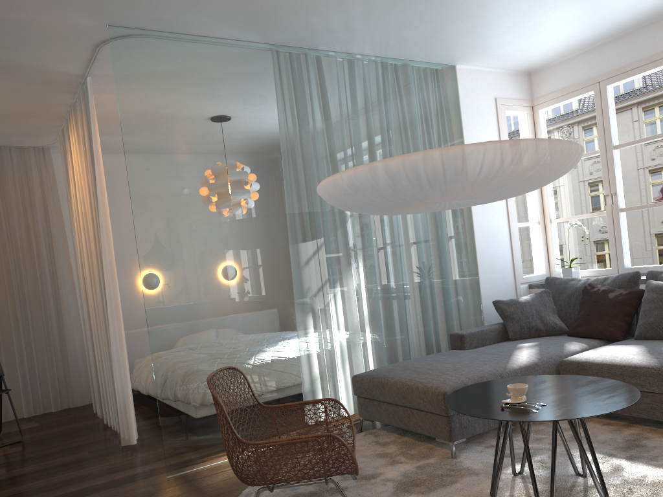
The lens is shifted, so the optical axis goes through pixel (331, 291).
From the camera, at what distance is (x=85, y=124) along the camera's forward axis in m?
4.30

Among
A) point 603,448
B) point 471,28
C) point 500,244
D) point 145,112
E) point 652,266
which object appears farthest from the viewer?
point 500,244

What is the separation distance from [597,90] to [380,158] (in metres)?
2.03

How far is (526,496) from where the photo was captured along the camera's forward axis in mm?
2652

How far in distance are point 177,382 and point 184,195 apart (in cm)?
119

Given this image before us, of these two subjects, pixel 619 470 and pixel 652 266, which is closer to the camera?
pixel 619 470

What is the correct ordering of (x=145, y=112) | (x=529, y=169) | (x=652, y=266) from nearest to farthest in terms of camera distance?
(x=529, y=169) < (x=145, y=112) < (x=652, y=266)

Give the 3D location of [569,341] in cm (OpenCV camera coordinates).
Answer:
(173, 36, 416)

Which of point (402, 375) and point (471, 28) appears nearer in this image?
point (402, 375)

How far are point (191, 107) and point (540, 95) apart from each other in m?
3.37

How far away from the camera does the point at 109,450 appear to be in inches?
171

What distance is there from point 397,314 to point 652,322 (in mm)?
1770

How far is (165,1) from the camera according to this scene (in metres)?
3.26

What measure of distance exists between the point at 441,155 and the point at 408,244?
2063mm

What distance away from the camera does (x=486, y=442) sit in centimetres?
346

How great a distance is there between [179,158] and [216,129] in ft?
1.12

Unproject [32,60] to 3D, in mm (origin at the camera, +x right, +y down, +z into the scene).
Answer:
(-1998, -1545, 3828)

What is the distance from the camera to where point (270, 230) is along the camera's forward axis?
3.98 metres

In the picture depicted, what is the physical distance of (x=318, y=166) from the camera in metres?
4.19

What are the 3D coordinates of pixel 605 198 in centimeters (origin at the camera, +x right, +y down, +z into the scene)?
(233, -80, 489)

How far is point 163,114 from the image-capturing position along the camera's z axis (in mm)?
3611

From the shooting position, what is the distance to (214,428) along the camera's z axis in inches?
147

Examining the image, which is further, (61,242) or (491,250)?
(61,242)
